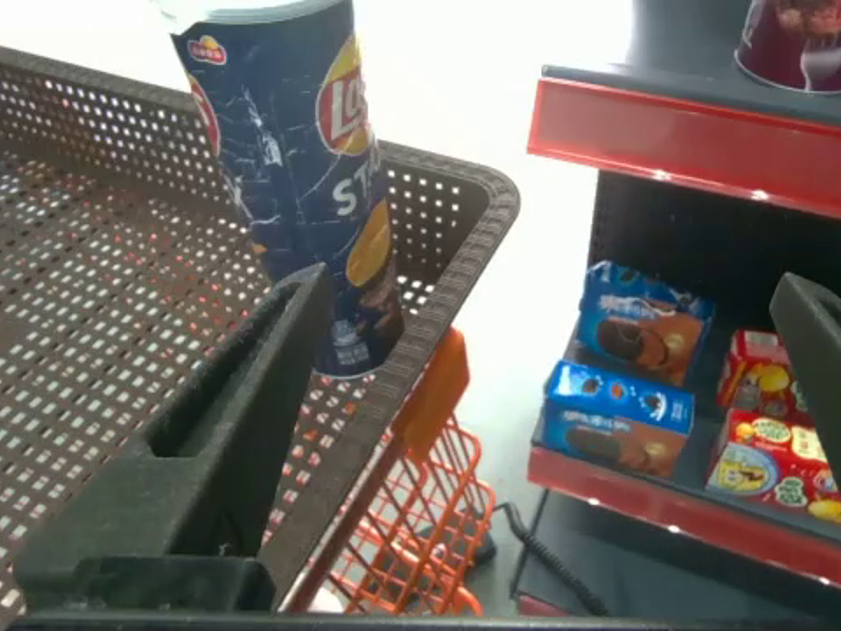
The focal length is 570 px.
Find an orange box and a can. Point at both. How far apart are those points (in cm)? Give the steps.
Orange box: pixel (770, 467), depth ≈ 47.4 cm
Can: pixel (270, 58), depth ≈ 18.1 cm
Offset in the image plane ≈ 35.9 cm
Depth offset = 47.4 - 18.1 = 29.3 cm
Distance = sqrt(offset in the image plane^2 + depth offset^2) = sqrt(35.9^2 + 29.3^2) = 46.3 cm
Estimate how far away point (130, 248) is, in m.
0.368
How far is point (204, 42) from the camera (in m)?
0.176
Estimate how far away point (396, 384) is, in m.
0.234
